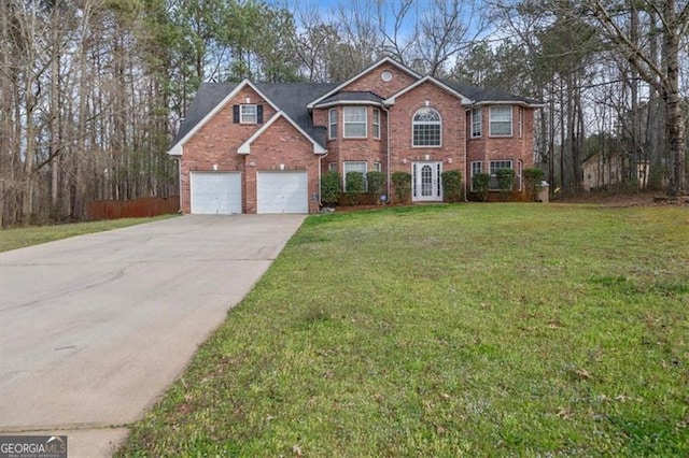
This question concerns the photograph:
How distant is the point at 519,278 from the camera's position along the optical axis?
607cm

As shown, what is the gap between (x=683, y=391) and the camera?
2.91 meters

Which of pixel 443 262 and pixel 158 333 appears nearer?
pixel 158 333

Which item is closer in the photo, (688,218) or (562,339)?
(562,339)

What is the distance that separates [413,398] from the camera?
2.96 m

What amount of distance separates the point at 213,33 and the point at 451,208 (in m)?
23.1

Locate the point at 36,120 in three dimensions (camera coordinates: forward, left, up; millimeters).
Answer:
(23219, 16005, 5614)

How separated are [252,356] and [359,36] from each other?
34.1 metres

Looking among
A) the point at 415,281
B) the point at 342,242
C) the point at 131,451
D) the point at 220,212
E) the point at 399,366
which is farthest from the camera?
the point at 220,212

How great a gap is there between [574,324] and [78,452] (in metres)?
4.11

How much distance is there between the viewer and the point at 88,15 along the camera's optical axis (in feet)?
74.2

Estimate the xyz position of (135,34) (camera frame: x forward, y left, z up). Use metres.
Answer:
(26.28, 12.30, 11.41)

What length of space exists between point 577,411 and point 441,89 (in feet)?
71.0

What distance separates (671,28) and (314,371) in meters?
17.2

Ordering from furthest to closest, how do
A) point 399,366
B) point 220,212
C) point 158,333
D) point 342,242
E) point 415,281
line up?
point 220,212, point 342,242, point 415,281, point 158,333, point 399,366

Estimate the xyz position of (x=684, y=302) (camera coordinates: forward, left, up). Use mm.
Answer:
(4664, -3540, -769)

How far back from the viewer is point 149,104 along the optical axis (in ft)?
102

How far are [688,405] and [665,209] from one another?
14.3 meters

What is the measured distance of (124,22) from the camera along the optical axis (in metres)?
26.1

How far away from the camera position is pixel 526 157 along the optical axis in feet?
75.8

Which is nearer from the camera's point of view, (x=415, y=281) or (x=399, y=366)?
(x=399, y=366)

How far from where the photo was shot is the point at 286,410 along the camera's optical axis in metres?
2.87

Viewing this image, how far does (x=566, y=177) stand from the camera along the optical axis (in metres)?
34.9
